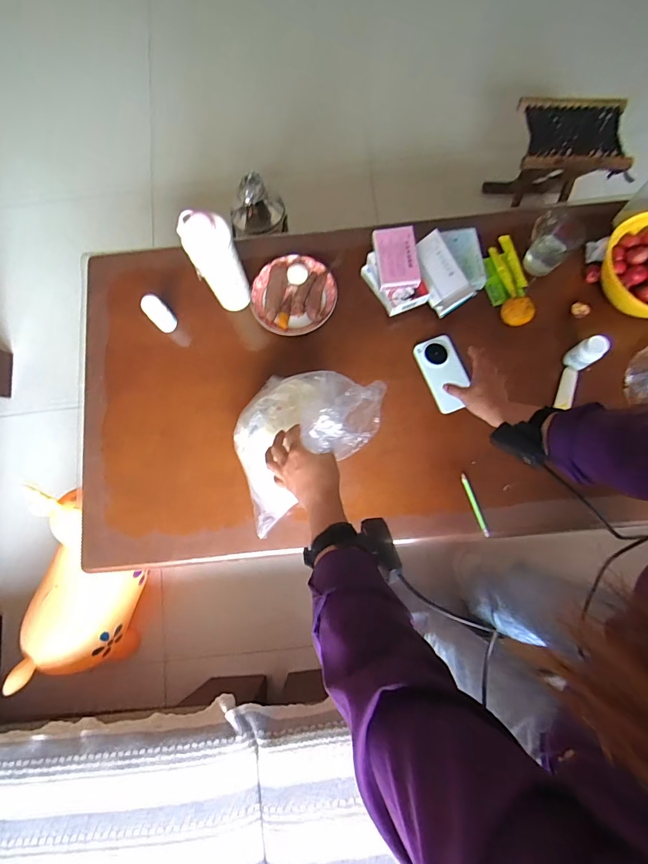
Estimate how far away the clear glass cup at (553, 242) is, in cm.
77.2
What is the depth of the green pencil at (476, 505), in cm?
73.1
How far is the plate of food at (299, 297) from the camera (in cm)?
81.9
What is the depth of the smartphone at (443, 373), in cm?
76.0
